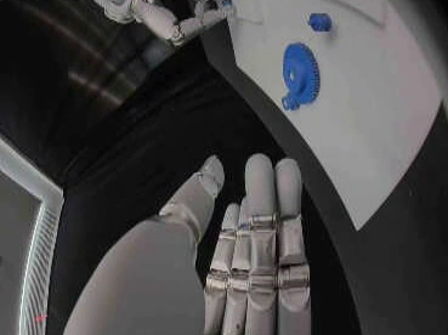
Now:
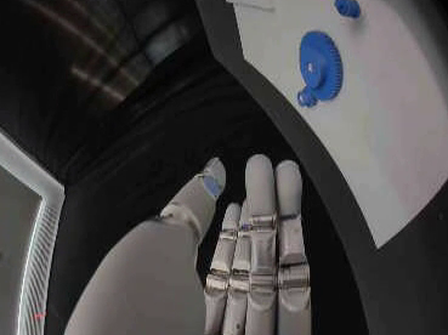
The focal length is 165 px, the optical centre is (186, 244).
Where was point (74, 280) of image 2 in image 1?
[75, 282]
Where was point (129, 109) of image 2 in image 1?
[126, 113]
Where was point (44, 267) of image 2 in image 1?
[44, 270]
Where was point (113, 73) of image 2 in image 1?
[111, 78]
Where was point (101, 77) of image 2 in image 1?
[99, 82]
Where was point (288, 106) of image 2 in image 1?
[275, 108]
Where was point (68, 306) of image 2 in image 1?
[69, 307]
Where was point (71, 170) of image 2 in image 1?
[69, 173]
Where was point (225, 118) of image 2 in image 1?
[220, 120]
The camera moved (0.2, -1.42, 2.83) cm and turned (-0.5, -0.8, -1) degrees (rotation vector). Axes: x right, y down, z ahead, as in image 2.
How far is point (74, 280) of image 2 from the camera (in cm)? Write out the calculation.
Match in image 1: (75, 282)
Lens distortion: too large to triangulate
Depth by eye: about 109.0 cm
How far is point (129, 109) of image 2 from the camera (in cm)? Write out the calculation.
Match in image 1: (126, 113)
Lens distortion: too large to triangulate
Depth by eye: about 116.0 cm
